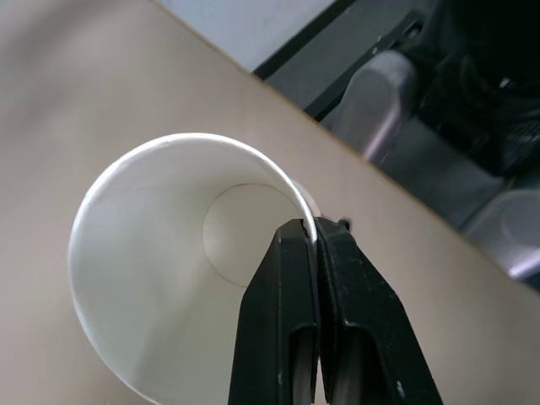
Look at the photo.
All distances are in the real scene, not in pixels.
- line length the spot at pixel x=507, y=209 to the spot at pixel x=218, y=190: 38.4 centimetres
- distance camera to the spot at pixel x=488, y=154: 38.6 centimetres
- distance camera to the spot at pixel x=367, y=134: 46.4 centimetres
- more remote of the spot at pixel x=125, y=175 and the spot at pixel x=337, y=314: The spot at pixel x=125, y=175
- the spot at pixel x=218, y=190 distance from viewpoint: 14.9 centimetres
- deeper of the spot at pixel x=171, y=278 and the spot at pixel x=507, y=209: The spot at pixel x=507, y=209
